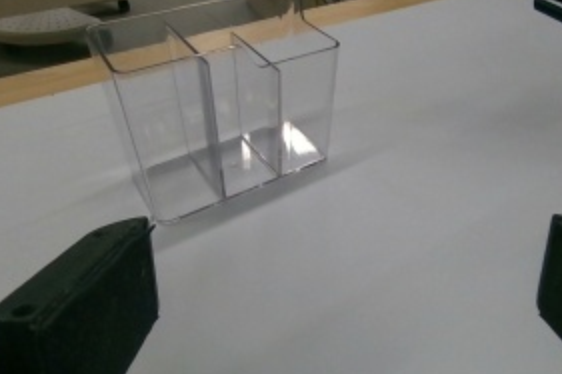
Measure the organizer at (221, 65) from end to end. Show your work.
True size ≈ 12.7 cm
Edge pixels: (122, 127), (337, 53)
Size in pixels = √((337 − 122)² + (127 − 53)²) = 227 px
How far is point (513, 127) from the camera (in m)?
0.350
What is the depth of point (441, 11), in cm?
52.2
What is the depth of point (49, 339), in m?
0.060
